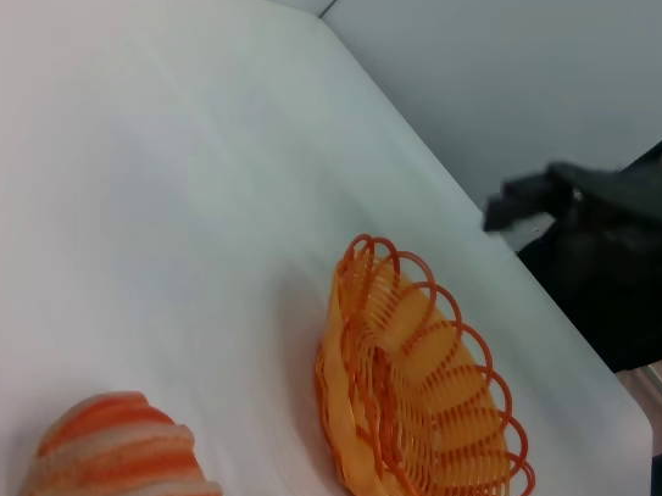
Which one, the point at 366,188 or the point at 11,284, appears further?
the point at 366,188

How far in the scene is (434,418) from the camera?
1.401 feet

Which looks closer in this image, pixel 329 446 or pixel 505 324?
pixel 329 446

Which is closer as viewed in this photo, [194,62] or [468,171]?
[194,62]

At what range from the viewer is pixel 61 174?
34.6 cm

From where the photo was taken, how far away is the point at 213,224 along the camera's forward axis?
0.41 metres

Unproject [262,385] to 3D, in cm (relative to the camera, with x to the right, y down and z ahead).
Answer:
(-3.2, 6.6, 35.2)

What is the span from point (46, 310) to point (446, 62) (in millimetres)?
648

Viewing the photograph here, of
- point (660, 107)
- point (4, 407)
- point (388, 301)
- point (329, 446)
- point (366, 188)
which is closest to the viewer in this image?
point (4, 407)

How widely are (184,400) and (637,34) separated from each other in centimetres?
65.0

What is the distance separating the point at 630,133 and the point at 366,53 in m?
0.31

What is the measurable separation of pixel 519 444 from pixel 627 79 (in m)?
0.45

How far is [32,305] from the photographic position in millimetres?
283

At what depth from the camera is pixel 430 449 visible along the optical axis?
411 millimetres

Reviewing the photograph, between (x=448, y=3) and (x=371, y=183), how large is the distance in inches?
11.84

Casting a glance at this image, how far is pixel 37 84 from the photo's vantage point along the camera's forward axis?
0.38m

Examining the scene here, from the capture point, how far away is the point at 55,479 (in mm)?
214

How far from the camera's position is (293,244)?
0.47 meters

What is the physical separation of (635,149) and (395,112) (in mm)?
260

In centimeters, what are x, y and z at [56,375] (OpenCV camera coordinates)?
(-9.9, 4.6, 27.0)

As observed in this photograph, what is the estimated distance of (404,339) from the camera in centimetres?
44.3

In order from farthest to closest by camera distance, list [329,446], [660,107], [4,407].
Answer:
[660,107]
[329,446]
[4,407]

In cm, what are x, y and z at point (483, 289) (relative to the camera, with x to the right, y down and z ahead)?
(13.8, 3.8, 67.3)
